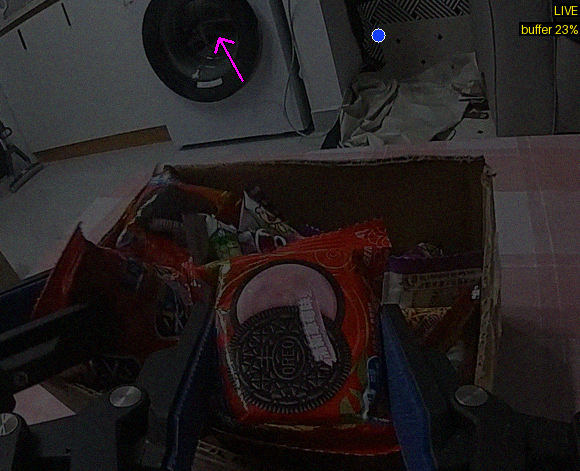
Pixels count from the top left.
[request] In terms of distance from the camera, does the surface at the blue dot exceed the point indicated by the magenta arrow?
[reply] yes
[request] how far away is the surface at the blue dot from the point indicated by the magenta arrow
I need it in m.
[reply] approx. 0.92m
